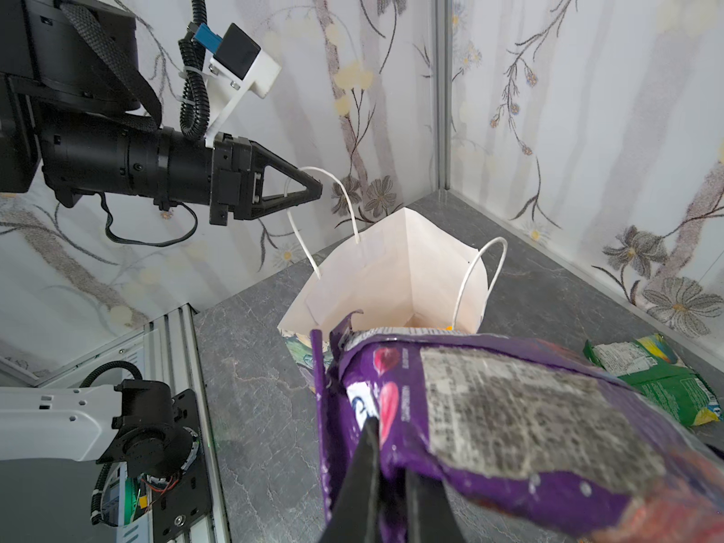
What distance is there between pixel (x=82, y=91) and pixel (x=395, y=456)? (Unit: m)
0.30 m
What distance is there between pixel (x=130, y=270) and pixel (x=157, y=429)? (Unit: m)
0.36 m
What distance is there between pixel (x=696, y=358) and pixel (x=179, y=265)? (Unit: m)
0.96 m
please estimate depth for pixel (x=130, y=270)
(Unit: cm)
65 cm
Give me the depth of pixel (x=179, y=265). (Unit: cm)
69 cm
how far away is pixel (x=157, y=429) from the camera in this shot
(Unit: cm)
42 cm
